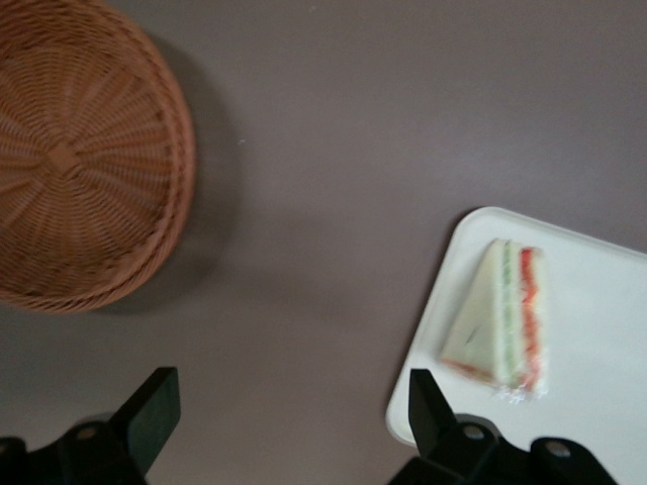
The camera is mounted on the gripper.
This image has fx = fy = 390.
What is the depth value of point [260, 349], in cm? 42.4
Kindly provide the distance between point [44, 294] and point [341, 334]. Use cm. 29.2
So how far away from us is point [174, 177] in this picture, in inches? 13.5
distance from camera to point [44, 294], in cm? 37.3
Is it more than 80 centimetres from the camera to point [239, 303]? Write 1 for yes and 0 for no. 0
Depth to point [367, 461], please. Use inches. 17.3
